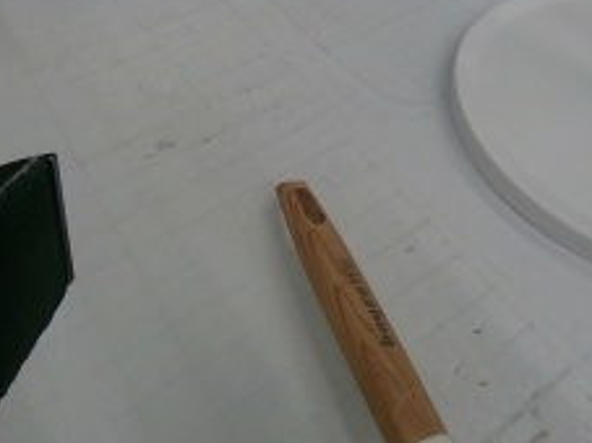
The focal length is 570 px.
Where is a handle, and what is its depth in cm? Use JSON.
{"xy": [361, 319], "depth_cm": 20.0}
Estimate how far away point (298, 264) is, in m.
0.236
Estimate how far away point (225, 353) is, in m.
0.211
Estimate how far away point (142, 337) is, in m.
0.215
